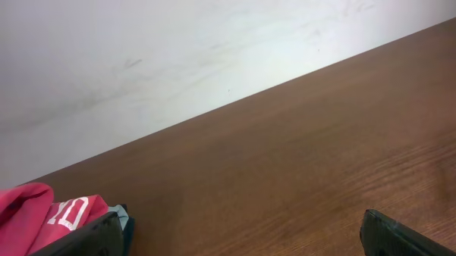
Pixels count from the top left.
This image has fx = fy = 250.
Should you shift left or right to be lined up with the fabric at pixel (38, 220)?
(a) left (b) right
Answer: a
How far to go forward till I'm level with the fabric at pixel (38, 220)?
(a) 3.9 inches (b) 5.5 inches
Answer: a
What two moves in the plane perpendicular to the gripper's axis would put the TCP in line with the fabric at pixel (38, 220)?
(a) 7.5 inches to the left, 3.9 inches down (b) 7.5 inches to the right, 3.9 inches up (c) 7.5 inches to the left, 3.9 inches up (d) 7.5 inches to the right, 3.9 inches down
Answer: a
